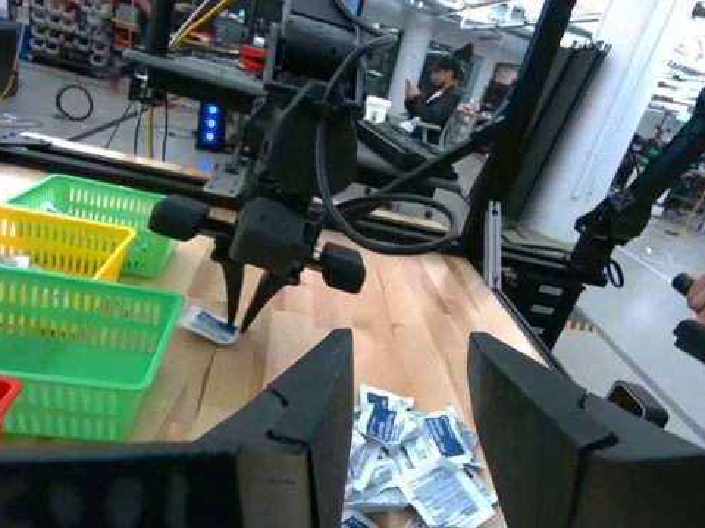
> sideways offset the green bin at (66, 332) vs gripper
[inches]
left: 11 in
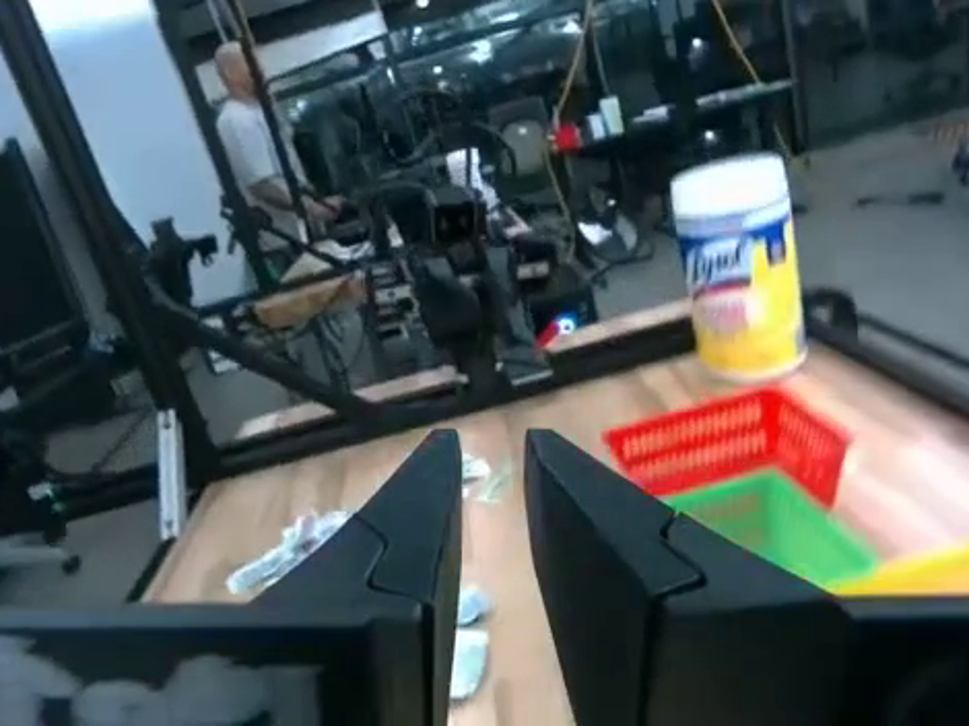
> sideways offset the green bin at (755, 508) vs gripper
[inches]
right: 8 in
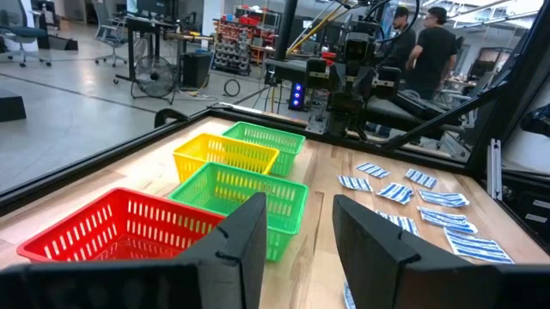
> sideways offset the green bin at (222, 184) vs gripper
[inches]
left: 4 in
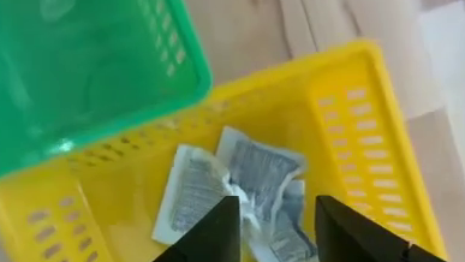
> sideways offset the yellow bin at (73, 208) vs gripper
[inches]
left: 4 in
